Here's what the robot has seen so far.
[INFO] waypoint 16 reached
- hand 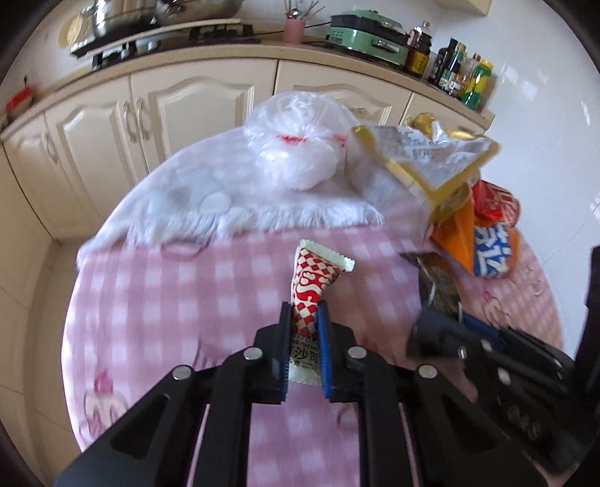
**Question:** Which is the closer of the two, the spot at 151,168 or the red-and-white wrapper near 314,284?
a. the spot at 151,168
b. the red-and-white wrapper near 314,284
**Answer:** b. the red-and-white wrapper near 314,284

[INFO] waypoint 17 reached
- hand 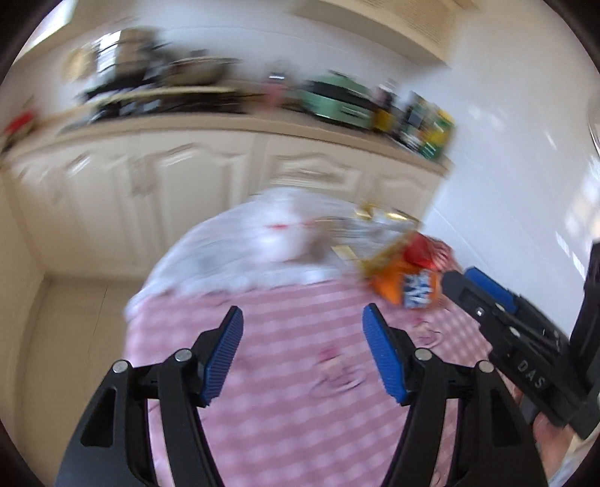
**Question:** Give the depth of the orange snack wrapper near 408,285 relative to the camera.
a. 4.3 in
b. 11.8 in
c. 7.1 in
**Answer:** b. 11.8 in

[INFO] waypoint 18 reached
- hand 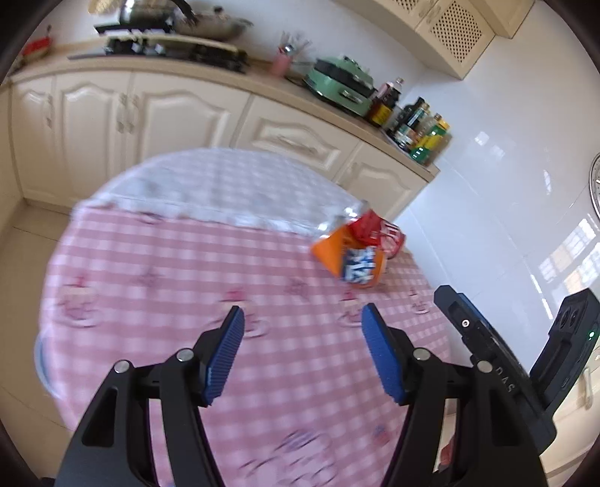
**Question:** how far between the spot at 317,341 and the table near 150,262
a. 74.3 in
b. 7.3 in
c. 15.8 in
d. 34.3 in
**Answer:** b. 7.3 in

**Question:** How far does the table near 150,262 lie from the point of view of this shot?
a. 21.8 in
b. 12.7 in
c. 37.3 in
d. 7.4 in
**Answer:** d. 7.4 in

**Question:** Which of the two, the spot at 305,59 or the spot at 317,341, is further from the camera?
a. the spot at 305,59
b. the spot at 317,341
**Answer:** a. the spot at 305,59

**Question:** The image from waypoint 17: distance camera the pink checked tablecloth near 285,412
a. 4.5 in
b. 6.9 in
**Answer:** b. 6.9 in

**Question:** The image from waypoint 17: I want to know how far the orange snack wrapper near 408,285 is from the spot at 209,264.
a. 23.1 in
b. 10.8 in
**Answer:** b. 10.8 in

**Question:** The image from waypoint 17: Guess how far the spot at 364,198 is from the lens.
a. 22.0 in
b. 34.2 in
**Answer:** b. 34.2 in

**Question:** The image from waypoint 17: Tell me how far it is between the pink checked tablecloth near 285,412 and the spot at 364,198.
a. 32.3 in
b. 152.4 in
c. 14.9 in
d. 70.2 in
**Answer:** a. 32.3 in

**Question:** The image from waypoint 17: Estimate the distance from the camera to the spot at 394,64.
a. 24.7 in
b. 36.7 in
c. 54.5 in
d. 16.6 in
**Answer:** b. 36.7 in

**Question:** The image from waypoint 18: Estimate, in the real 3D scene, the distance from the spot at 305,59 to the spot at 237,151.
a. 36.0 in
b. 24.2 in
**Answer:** a. 36.0 in

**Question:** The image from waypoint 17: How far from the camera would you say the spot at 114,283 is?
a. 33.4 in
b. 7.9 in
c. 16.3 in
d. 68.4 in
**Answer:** a. 33.4 in

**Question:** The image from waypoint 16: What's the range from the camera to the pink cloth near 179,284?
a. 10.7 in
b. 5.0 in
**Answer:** b. 5.0 in

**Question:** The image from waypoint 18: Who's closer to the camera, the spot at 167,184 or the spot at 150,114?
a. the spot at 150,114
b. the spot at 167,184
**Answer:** b. the spot at 167,184

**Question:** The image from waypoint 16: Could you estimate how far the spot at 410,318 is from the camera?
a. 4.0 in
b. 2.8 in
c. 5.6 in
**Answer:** c. 5.6 in

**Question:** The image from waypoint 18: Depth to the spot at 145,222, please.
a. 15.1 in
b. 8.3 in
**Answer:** b. 8.3 in

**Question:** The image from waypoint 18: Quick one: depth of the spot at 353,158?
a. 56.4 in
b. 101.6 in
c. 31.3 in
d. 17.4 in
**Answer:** c. 31.3 in

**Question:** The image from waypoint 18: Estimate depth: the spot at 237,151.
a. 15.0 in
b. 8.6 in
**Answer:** a. 15.0 in

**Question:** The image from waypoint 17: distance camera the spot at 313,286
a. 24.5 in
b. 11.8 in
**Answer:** b. 11.8 in

